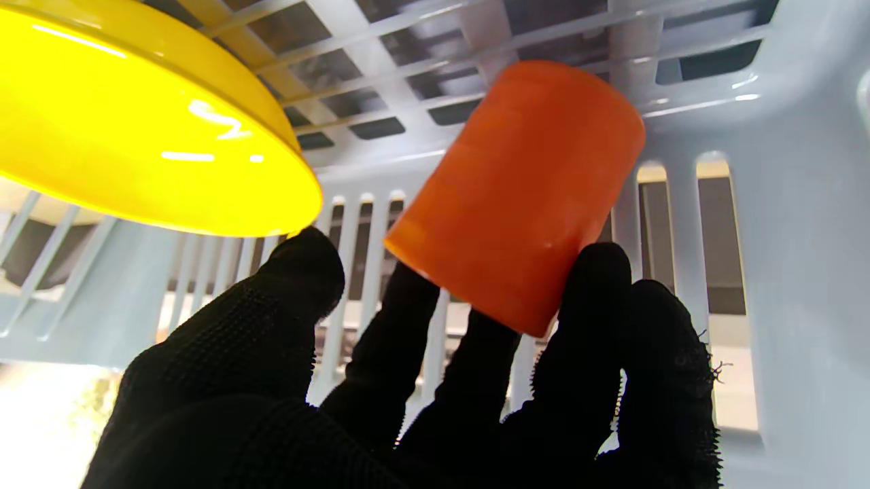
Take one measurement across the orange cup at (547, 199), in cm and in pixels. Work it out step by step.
Physical size ≈ 5.4 cm
Opposite edges: (451, 146), (601, 229)
Apparent size = √((601 − 451)² + (229 − 146)²) = 171 px
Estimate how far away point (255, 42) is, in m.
0.143
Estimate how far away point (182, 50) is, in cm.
10.5
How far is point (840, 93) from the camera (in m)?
0.116
